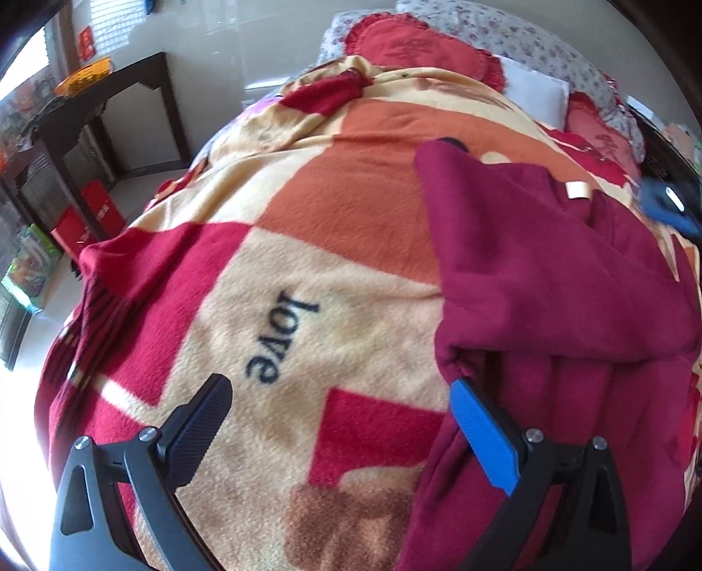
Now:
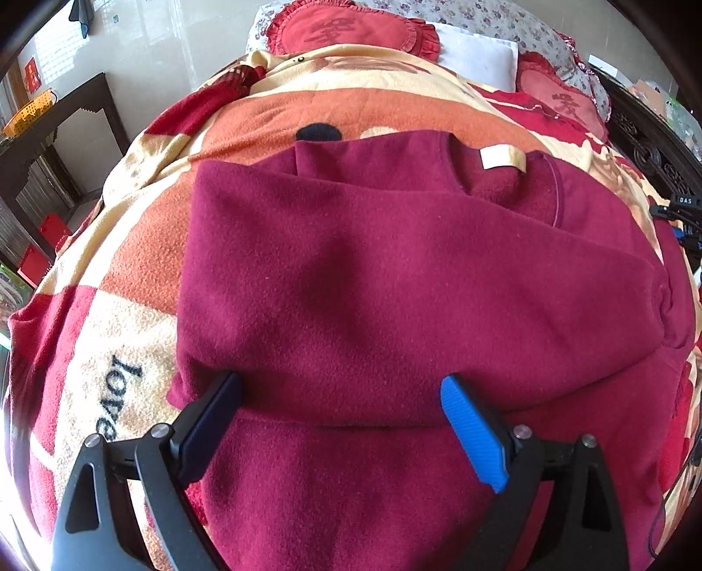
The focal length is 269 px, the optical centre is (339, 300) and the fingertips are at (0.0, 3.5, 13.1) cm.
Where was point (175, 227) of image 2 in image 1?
[347, 189]
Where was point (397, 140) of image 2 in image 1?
[516, 168]
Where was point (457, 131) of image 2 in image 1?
[548, 167]
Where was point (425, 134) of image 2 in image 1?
[533, 167]
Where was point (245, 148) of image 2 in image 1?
[390, 142]
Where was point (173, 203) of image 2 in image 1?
[334, 170]
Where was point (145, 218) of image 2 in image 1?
[304, 175]
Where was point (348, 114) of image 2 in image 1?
[473, 136]
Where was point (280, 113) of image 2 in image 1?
[415, 120]
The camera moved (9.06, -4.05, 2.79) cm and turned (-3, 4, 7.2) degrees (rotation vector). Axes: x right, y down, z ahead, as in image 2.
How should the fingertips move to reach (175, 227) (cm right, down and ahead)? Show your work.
In image 1: (347, 189)
Lens distortion: too large to triangulate
Estimated depth ≈ 15.2 cm
Right of the camera ≈ -11.0 cm
Down from the camera ≈ -4.9 cm
From the fingertips = (right, down, depth) - fingertips = (-11.0, -4.9, 15.2) - (0.0, 3.5, 13.1) = (-11.0, -8.4, 2.1) cm
Between the fingers? no
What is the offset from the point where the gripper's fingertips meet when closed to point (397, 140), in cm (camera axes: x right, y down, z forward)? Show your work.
In image 1: (516, 168)
Lens distortion: too large to triangulate
Estimated depth ≈ 17.0 cm
Right of the camera ≈ 4.3 cm
Down from the camera ≈ -11.8 cm
From the fingertips = (right, down, depth) - fingertips = (4.3, -11.8, 17.0) - (0.0, 3.5, 13.1) = (4.3, -15.3, 3.9) cm
Between the fingers? no
